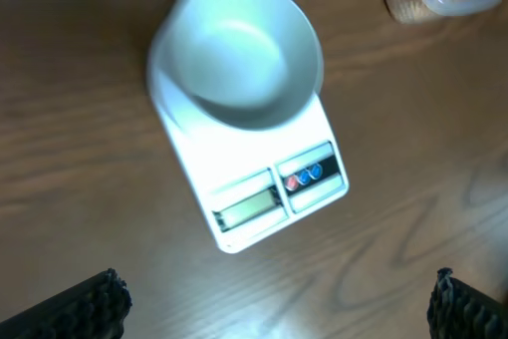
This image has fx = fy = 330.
- Give the fingertip-relative position of the white scale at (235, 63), gripper frame.
A. left by 4.1 centimeters, up by 3.9 centimeters, forward by 23.3 centimeters
B. right by 4.1 centimeters, up by 3.9 centimeters, forward by 23.3 centimeters
C. left by 4.1 centimeters, down by 3.9 centimeters, forward by 23.3 centimeters
D. right by 4.1 centimeters, down by 3.9 centimeters, forward by 23.3 centimeters
- A
